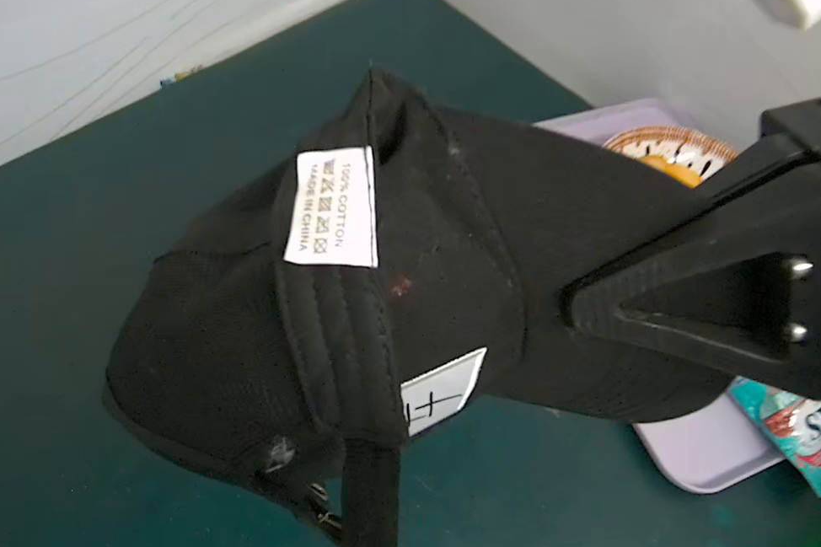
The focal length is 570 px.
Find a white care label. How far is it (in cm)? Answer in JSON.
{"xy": [330, 203], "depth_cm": 14.4}
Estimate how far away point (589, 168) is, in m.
0.166
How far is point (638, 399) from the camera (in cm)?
20.3
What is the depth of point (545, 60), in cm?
73.7
